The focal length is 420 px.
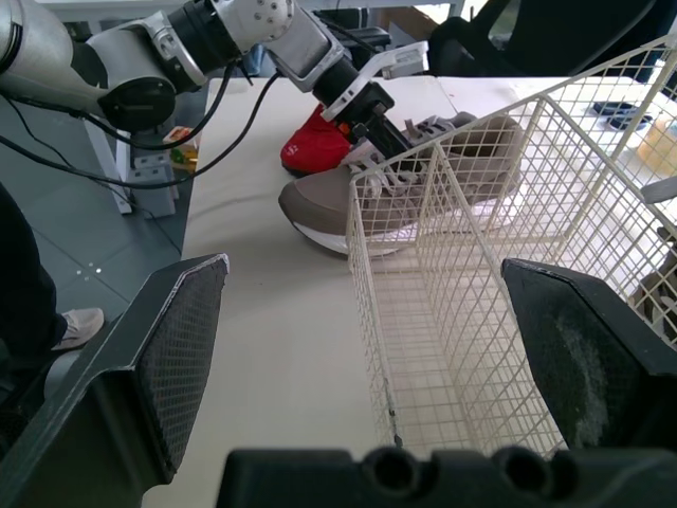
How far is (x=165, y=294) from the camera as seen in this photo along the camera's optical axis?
2.78 inches

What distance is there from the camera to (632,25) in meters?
0.875

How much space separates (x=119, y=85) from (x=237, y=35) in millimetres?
106

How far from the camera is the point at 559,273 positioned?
78 mm

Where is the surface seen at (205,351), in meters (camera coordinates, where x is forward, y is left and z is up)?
(0.087, 0.028, -0.022)

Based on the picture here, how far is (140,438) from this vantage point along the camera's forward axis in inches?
2.51

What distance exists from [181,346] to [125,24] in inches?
14.63

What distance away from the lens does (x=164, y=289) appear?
0.236 ft

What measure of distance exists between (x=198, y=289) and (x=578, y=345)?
0.071 m

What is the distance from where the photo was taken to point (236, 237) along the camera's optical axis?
1.413 ft

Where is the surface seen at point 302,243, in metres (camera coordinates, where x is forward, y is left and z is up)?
(0.427, 0.036, 0.006)

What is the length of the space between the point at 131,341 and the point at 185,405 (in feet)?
0.065

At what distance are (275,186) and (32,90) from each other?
0.246 meters

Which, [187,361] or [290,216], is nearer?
[187,361]

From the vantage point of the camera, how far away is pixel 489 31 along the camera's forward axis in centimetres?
112.8

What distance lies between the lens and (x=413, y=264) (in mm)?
416

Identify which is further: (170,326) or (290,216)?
(290,216)

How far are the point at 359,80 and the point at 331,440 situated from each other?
30.6 centimetres

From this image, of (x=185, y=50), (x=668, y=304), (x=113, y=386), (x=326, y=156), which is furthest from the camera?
(x=326, y=156)

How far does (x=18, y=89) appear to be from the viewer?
0.291m

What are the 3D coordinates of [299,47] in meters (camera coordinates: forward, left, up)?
(0.372, 0.033, 0.183)

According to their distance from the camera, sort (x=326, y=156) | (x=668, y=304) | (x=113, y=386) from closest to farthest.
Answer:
(x=113, y=386) → (x=668, y=304) → (x=326, y=156)

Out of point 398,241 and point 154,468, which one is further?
point 398,241
